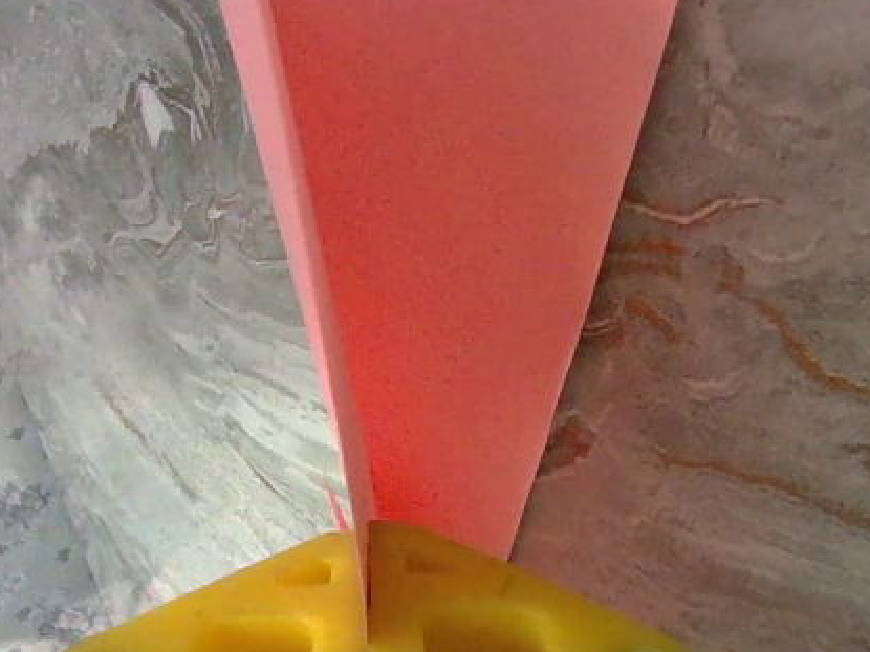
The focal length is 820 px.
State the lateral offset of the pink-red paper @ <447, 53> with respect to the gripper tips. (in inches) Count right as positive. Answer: 0.4
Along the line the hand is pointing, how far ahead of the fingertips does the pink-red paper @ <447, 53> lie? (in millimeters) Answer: 36
